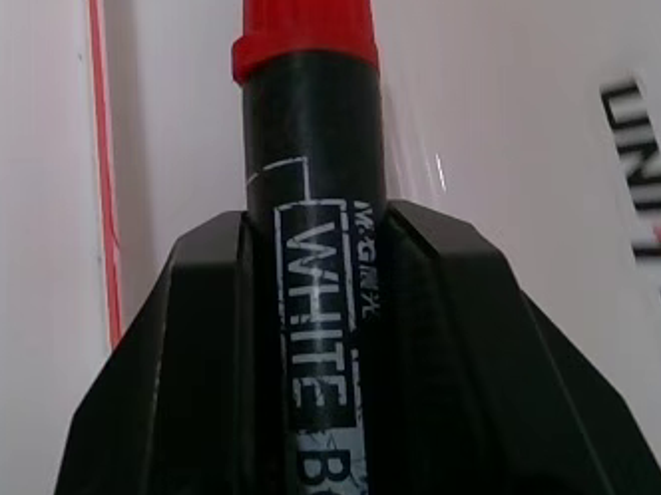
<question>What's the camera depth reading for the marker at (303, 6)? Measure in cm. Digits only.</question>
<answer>9.5</answer>
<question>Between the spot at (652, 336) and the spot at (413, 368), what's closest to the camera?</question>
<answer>spot at (413, 368)</answer>
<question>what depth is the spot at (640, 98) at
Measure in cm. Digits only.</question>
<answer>10.9</answer>
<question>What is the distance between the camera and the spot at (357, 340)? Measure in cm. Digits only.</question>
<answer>8.2</answer>
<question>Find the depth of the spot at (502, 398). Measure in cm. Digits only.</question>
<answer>6.4</answer>
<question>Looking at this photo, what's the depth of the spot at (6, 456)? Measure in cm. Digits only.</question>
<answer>12.3</answer>
